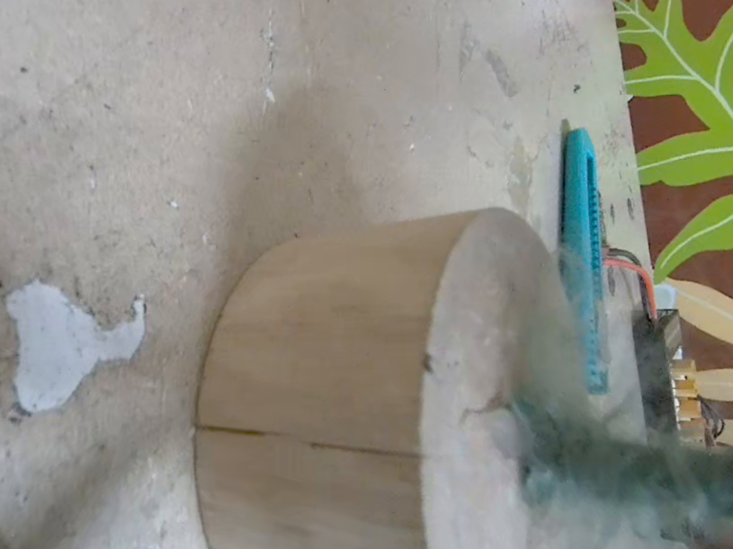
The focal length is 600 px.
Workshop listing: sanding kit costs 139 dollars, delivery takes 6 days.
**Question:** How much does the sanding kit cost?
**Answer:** 139 dollars

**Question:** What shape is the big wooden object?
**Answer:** a cylinder

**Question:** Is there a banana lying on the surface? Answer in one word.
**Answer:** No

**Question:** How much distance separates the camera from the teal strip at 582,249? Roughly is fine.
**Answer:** 36 cm.

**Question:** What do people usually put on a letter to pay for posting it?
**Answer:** a postage stamp

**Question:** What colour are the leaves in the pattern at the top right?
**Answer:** bright green with white veins

